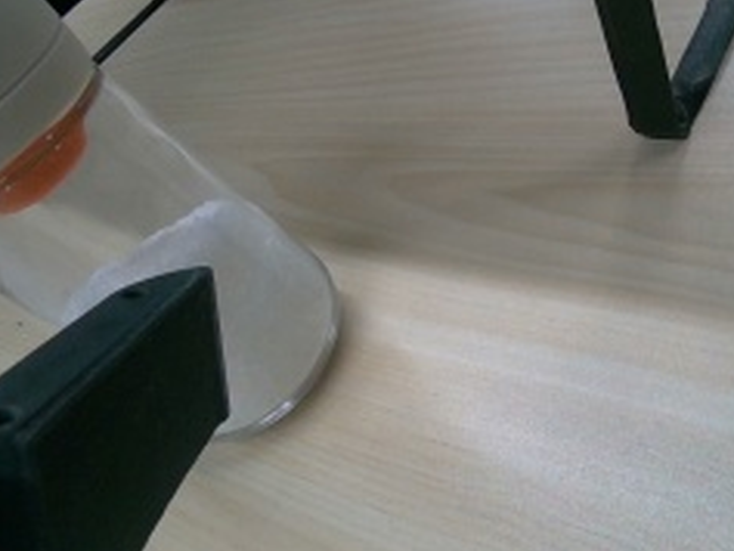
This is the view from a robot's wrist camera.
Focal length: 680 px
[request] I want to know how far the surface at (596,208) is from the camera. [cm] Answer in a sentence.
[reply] The camera depth at the surface at (596,208) is 19.3 centimetres.
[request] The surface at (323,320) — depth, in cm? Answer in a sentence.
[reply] In camera coordinates, the surface at (323,320) has a depth of 20.3 centimetres.
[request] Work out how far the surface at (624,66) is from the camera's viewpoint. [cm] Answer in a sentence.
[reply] The range from the camera to the surface at (624,66) is 17.5 centimetres.
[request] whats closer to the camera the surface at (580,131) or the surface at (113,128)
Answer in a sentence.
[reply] Depth-wise, of the surface at (580,131) and the surface at (113,128), the nearer is the surface at (113,128).
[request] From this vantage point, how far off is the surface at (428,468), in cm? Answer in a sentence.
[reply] The camera's distance to the surface at (428,468) comes out to 17.2 centimetres.
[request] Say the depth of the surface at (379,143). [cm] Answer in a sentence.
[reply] The depth of the surface at (379,143) is 27.2 centimetres.
